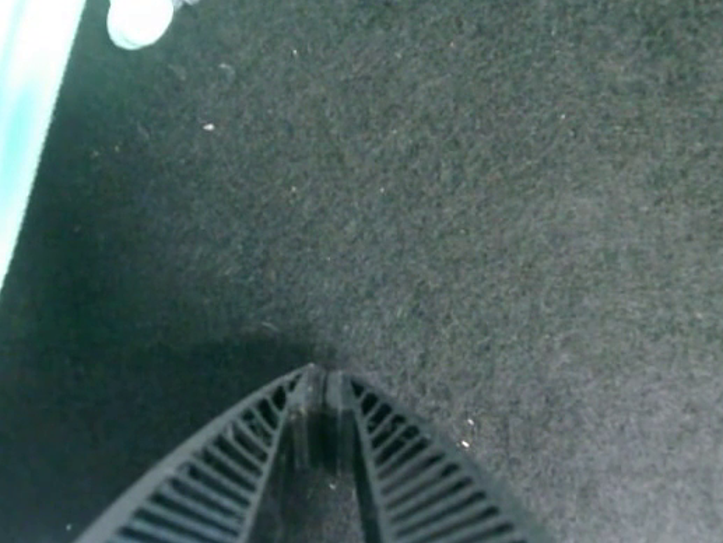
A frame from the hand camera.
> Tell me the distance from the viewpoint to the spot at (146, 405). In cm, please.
~14.6 centimeters.
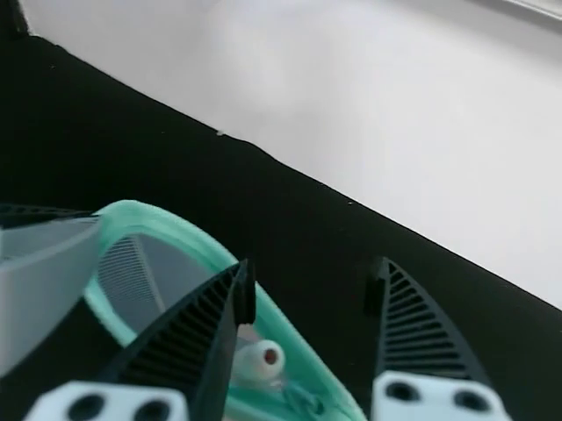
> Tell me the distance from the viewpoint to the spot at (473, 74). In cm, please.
~27.2 centimeters.
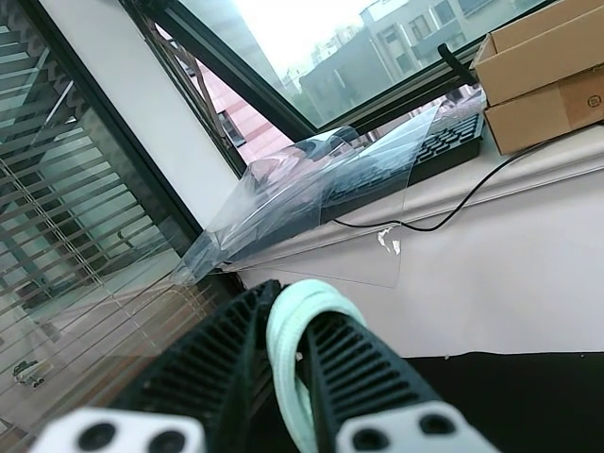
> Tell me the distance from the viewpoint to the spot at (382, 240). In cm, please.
~50.6 centimeters.
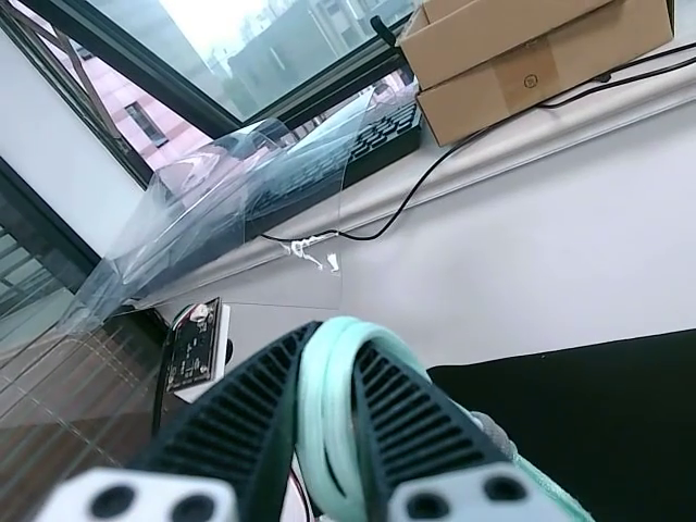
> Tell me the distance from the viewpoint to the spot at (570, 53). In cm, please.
~34.6 centimeters.
